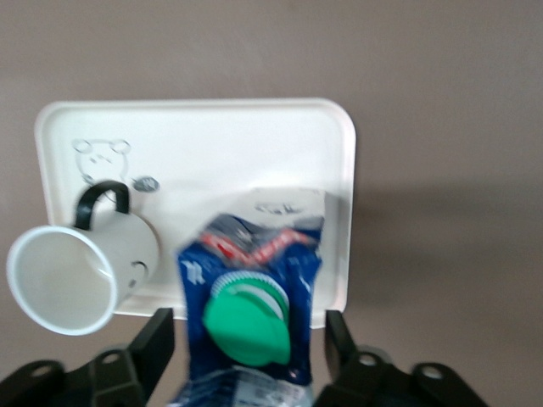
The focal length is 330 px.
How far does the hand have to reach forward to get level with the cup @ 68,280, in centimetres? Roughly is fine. Around 15 cm to go.
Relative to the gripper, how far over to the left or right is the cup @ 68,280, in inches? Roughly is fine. Approximately 7 in left.
